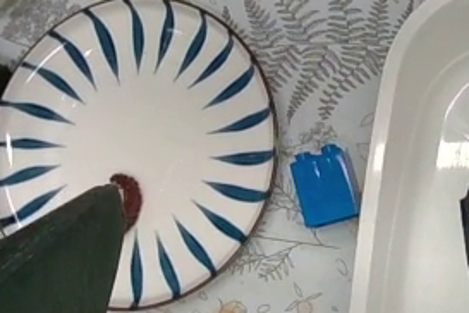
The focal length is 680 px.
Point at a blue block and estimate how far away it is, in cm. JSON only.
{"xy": [325, 183], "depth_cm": 38.4}
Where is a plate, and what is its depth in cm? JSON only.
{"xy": [143, 97], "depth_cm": 44.7}
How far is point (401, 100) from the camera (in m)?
0.35
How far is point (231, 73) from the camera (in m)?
0.43
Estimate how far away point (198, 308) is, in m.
0.42
